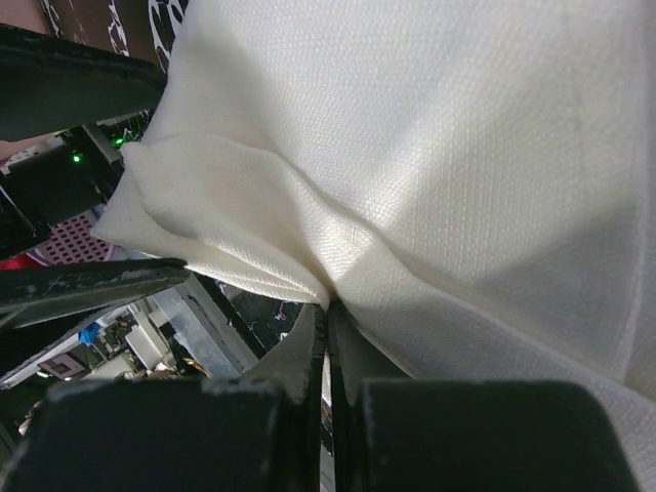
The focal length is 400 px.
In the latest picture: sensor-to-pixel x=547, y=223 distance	2.6 in
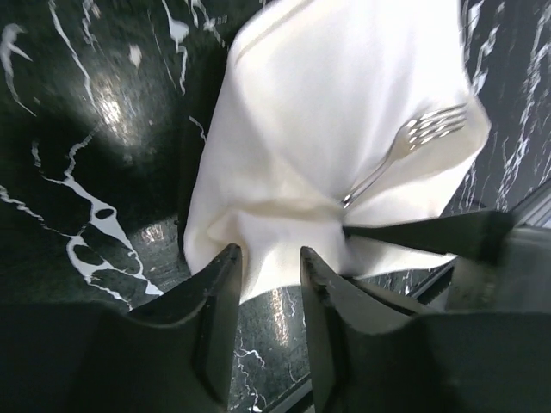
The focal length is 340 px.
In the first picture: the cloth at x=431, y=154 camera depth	3.0 in
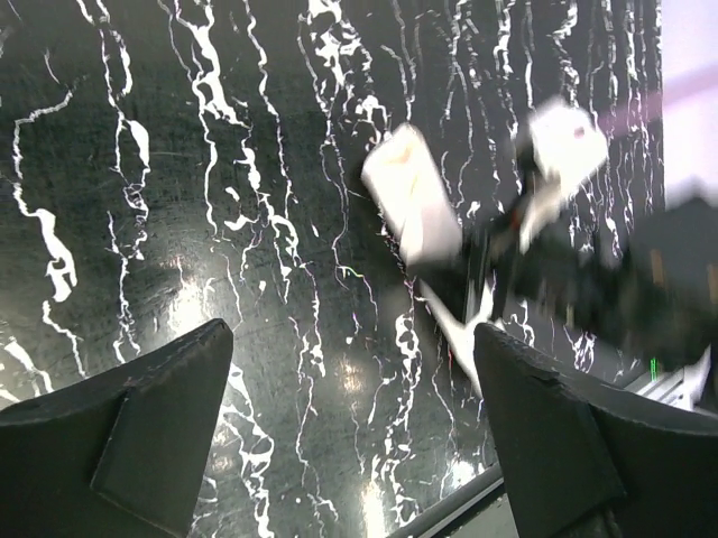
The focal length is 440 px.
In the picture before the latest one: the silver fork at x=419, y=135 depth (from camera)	10.2 in
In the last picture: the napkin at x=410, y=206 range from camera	15.0 in
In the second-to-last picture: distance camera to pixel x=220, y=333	3.2 in
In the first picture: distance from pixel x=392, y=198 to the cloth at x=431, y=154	0.6 in
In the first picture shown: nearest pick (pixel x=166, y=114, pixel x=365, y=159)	Pixel x=365, y=159
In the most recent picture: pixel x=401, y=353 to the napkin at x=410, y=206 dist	5.2 in
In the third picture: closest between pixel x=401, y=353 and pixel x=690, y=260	Pixel x=690, y=260
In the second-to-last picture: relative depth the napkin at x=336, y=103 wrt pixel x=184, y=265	1.1 in
